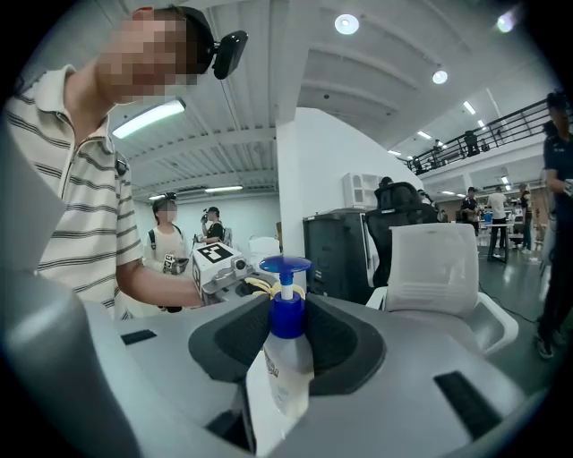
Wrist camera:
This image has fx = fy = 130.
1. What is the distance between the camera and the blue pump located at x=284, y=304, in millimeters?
94mm.
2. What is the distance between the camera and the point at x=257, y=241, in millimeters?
1034mm.
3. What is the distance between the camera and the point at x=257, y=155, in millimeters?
2797mm.
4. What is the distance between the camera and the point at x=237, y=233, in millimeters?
4414mm.
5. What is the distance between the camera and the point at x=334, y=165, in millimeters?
2432mm.
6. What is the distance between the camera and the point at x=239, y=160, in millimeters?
2946mm.
